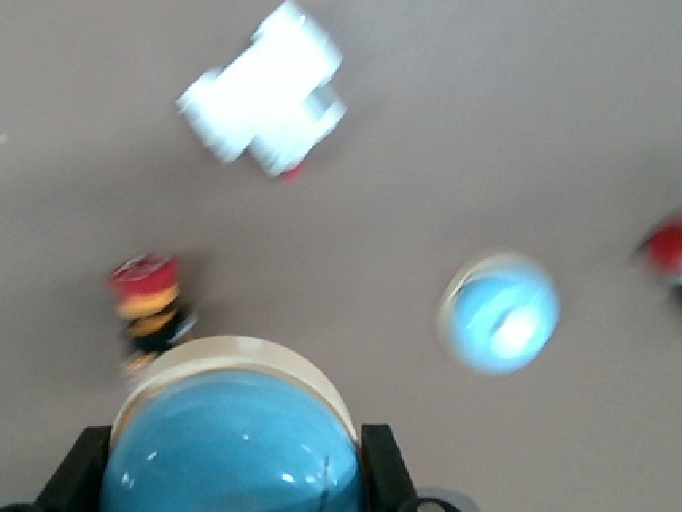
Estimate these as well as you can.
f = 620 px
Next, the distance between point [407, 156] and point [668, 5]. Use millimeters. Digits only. 168
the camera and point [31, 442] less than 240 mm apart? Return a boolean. false
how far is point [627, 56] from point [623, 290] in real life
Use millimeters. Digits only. 142
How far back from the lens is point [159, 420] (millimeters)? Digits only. 127
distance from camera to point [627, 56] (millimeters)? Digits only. 366
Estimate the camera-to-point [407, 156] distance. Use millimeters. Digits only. 372
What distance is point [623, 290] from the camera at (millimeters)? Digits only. 404
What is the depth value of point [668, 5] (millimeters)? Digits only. 361
